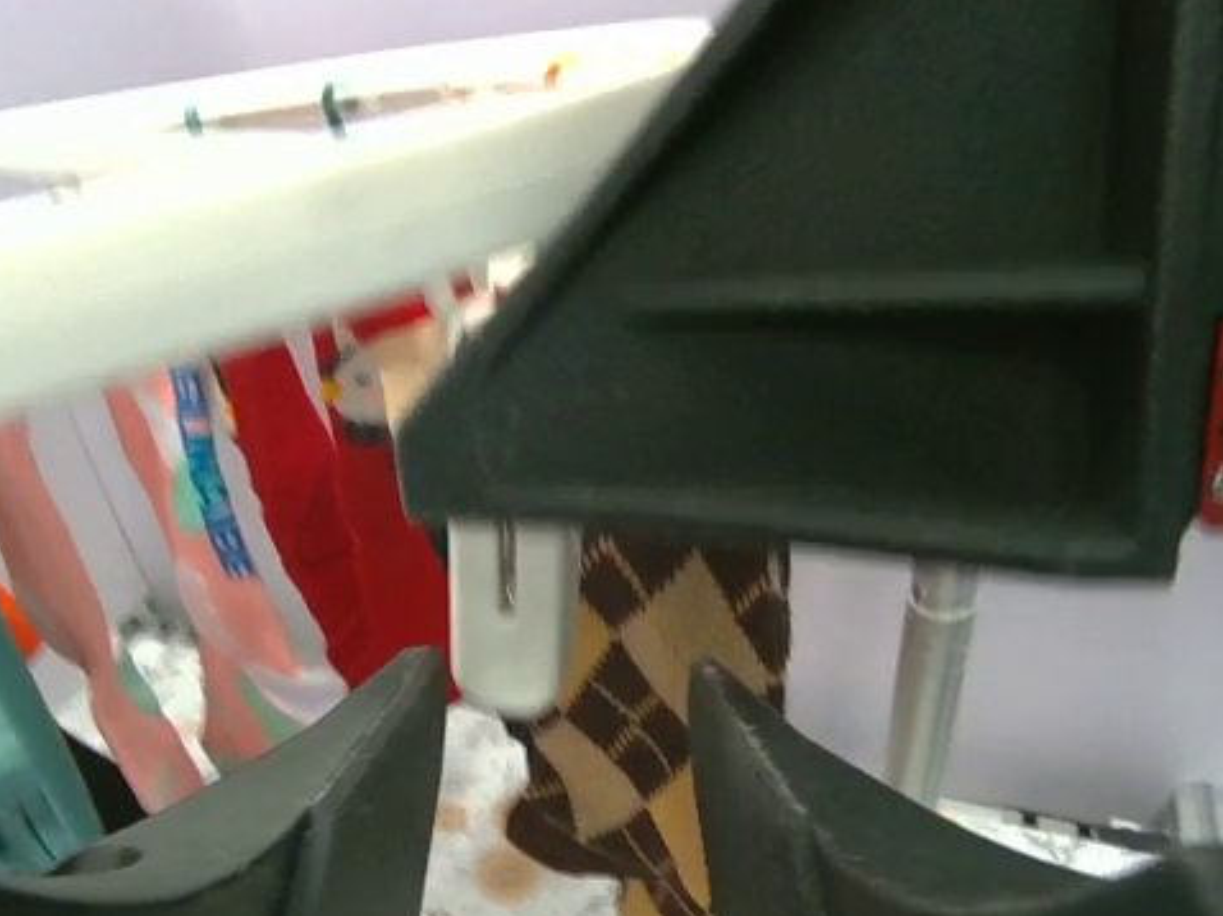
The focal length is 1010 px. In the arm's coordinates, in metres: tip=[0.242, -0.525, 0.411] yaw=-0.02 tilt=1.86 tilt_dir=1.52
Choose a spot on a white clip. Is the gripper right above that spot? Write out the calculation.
White clip: at (512, 569)
Where the gripper would land: (559, 673)
Gap right in the image ~ -0.005 m
Gap up in the image ~ -0.003 m
Image right, in the arm's axes = (cos(yaw), sin(yaw)) = (cos(-0.02), sin(-0.02)) = (1.000, -0.020)
Image up, in the arm's axes = (-sin(yaw), cos(yaw)) = (0.020, 1.000)
Move = gap right * image right + gap up * image up = -0.005 * (1.000, -0.020) + (-0.003) * (0.020, 1.000) = (-0.005, -0.003) m
Target = tip + move = (0.242, -0.525) + (-0.005, -0.003) = (0.237, -0.528) m
Distance to move = sqrt((-0.005)**2 + (-0.003)**2) = 0.006 m
Lined up (within 0.02 m)? 0.006 < 0.02, so yes
